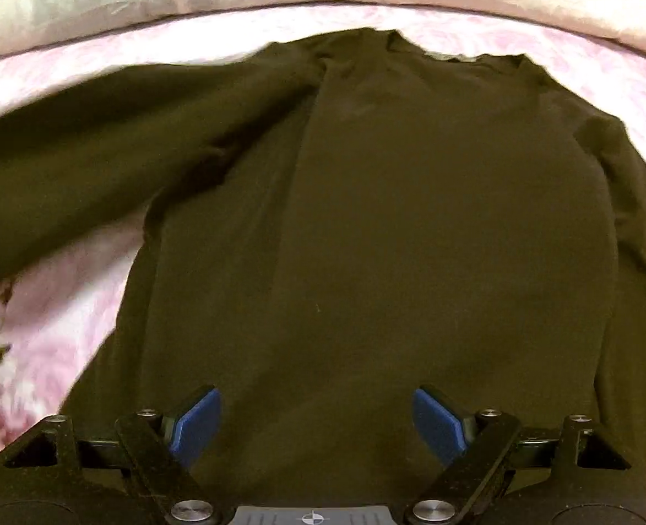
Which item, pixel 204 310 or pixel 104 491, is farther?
pixel 204 310

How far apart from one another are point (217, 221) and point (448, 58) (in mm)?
307

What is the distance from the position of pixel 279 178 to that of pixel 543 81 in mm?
304

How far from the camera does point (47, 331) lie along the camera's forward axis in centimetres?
29.9

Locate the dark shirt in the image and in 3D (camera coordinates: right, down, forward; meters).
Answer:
[396, 243], at (0.053, -0.014, 0.296)

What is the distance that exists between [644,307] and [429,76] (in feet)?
0.983

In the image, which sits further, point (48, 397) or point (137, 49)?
point (137, 49)

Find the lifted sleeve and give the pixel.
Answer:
[55, 188]

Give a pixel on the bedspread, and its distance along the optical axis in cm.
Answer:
(55,331), 29.9 cm

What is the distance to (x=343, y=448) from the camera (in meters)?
0.228

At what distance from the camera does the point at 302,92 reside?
14.83 inches

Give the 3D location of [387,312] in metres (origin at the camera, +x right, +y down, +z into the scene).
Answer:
(0.043, 0.032, 0.270)

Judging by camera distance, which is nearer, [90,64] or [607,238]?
[607,238]

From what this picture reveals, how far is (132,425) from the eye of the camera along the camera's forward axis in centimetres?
8.4

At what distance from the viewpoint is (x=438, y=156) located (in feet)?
1.106

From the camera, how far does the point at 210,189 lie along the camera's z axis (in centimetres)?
34.0

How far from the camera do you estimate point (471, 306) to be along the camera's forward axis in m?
0.264

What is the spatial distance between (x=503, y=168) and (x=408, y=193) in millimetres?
89

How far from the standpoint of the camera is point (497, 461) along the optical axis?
0.071m

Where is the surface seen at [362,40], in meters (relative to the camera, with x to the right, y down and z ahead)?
(0.047, -0.254, 0.428)
